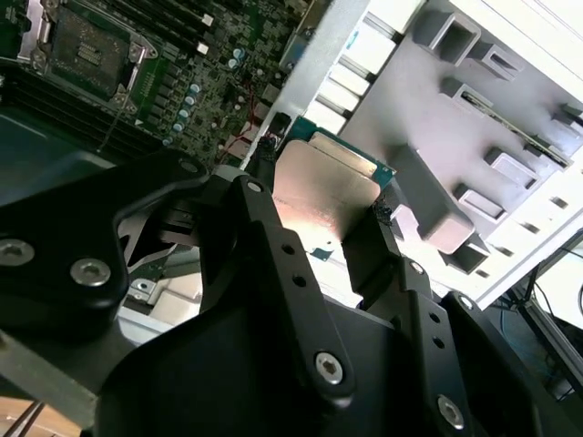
From the camera's point of view, is the cpu @ 324,195 more than 300 millimeters away? Return a boolean.
false
What's the distance from my viewpoint to the fixture @ 455,137?
359 millimeters
How far does the camera sit from pixel 242,117?
333 millimeters
Who's closer to the camera, pixel 545,266 or pixel 236,272?
pixel 236,272
I'm trying to figure out if pixel 407,32 or pixel 451,305 is closer to the camera. Which?
pixel 451,305
How far is pixel 531,124 from me, looking through this camera?
350 millimeters
Let me know the depth of pixel 493,183.
383 millimeters
